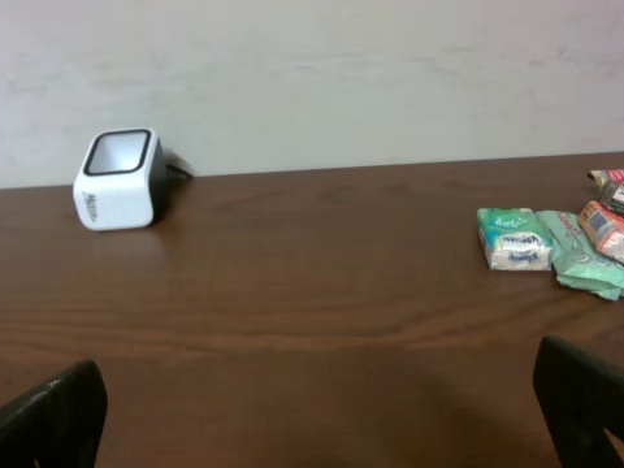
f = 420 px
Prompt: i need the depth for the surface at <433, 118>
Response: Approximately 21.9 inches

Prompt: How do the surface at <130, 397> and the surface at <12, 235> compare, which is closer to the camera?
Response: The surface at <130, 397>

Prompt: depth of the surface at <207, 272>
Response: Approximately 16.4 inches

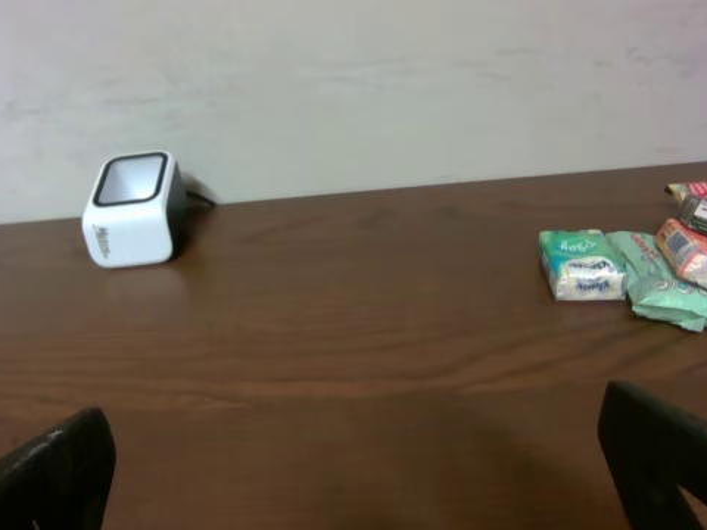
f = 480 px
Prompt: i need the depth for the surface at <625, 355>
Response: Approximately 13.2 inches

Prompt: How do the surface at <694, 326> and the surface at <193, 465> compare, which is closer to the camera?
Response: The surface at <193, 465>

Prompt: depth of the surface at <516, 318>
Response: Approximately 14.9 inches

